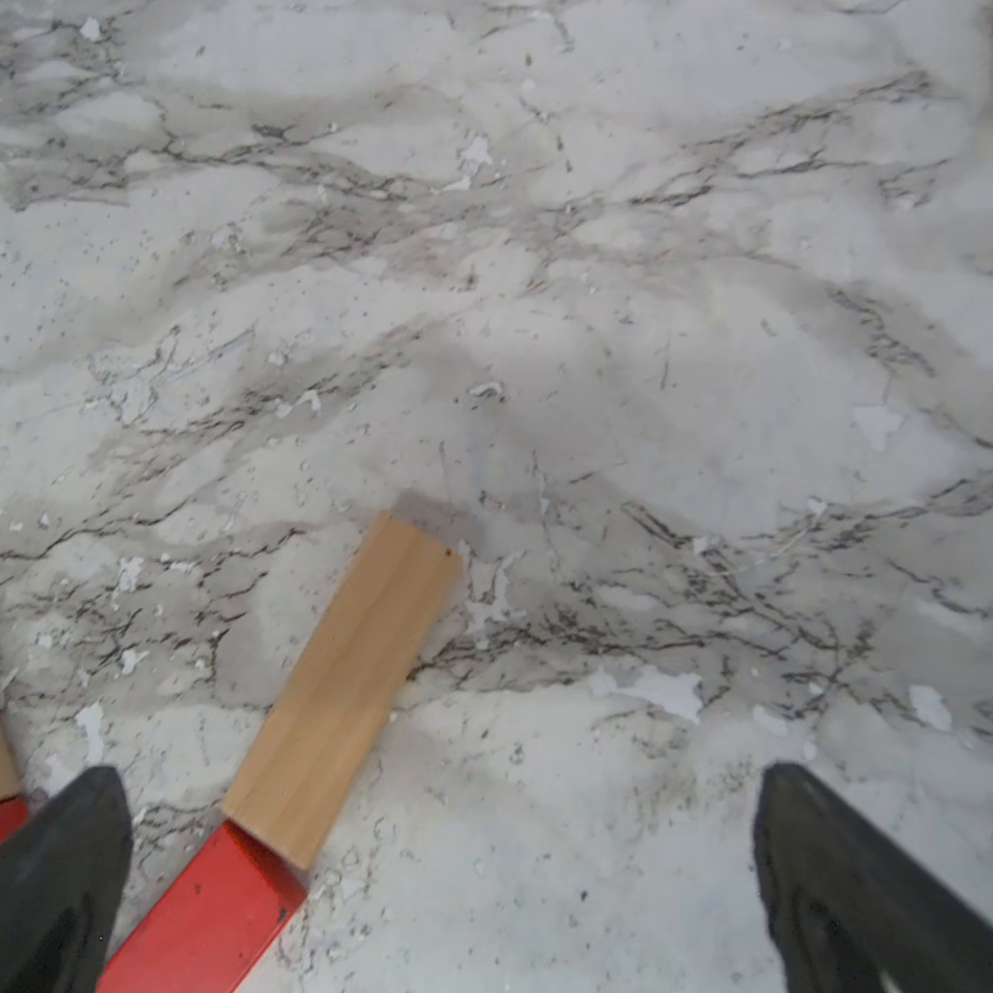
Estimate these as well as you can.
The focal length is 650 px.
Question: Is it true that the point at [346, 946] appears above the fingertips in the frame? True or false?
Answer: false

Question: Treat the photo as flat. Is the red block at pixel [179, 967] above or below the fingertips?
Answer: below

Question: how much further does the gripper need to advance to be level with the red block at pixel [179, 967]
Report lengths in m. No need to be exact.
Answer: 0.03 m

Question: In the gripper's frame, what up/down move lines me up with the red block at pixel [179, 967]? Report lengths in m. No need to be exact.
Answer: down 0.10 m

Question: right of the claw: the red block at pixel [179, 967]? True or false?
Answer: false

